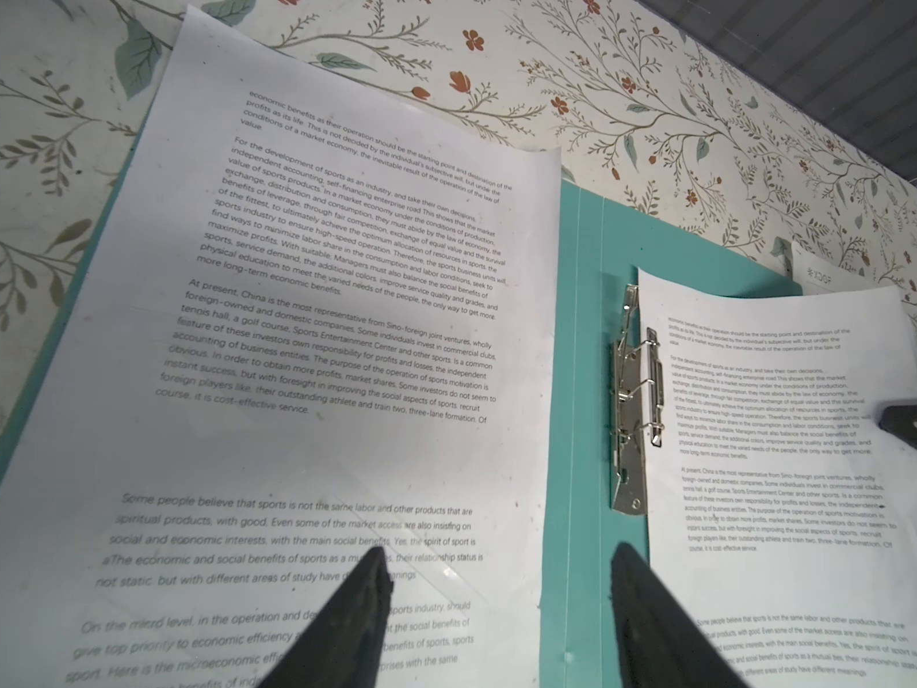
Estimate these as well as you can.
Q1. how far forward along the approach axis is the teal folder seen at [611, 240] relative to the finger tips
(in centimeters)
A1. roughly 22.0 cm

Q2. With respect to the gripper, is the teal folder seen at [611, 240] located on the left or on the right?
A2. right

